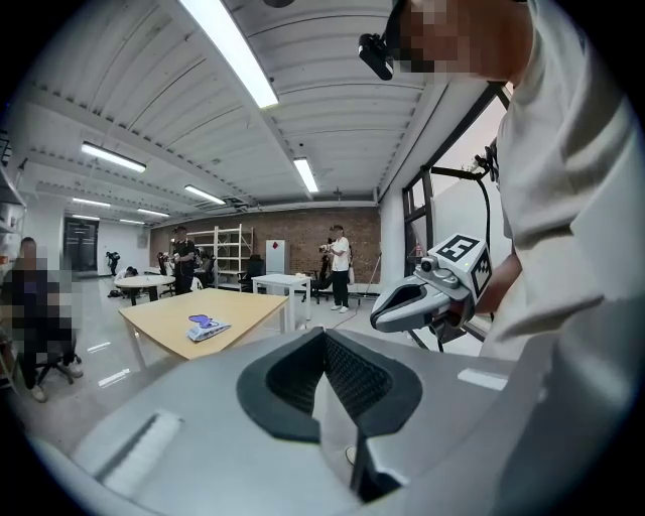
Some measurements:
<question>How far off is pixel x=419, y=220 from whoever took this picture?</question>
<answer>265.1cm</answer>
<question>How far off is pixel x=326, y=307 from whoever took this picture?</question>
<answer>329.1cm</answer>
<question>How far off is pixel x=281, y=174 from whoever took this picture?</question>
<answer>319.2cm</answer>
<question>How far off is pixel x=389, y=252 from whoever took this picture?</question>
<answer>344.9cm</answer>
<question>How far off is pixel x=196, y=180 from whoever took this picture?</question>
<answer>290.8cm</answer>
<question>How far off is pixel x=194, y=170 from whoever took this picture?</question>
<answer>229.8cm</answer>
